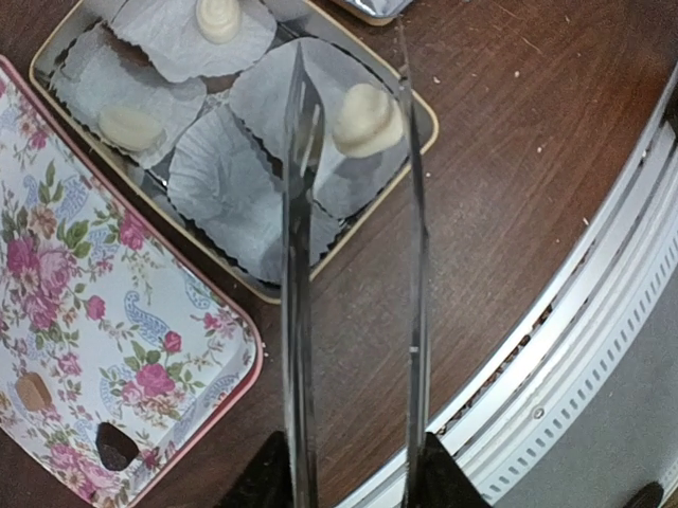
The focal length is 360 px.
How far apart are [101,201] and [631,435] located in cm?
52.5

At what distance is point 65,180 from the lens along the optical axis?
165 mm

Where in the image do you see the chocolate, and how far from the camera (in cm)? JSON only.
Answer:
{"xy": [114, 446], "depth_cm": 18.2}

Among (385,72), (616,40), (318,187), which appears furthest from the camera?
(616,40)

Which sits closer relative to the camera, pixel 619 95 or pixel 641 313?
pixel 619 95

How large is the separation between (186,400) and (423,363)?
0.154m

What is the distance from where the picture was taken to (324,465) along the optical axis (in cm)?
22.6

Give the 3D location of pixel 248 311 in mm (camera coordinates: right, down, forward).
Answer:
(-58, 27, 202)

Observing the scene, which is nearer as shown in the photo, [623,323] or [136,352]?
[136,352]

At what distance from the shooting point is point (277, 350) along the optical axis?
208 millimetres

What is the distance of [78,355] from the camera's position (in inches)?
7.10

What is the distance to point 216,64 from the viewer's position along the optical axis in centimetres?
16.9

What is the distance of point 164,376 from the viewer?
19.2cm

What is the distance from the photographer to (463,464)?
0.244 m

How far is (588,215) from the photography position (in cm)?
22.9

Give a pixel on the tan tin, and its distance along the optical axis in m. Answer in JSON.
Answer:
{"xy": [429, 116], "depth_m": 0.151}

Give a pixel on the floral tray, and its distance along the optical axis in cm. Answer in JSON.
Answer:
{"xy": [159, 318], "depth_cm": 18.7}

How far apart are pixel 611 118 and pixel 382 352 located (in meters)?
0.263

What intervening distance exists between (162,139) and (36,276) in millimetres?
124

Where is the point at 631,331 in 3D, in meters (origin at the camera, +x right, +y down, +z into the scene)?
(0.260, 0.061, 0.253)
